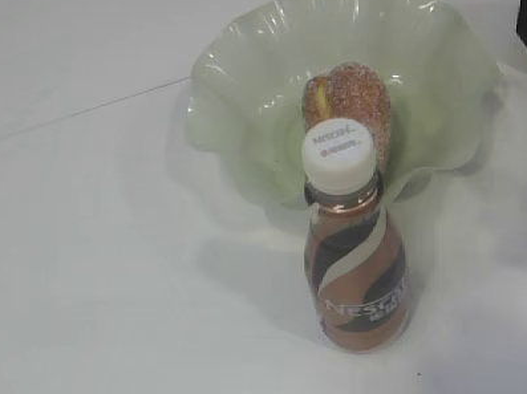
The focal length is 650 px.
Input: Could a parallel gripper set to 0.03 m close around the bottle? Answer in JSON.
Output: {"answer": false}
Input: Estimate the camera's range to the bottle. Use metres. Answer in JSON.
Output: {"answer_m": 0.324}
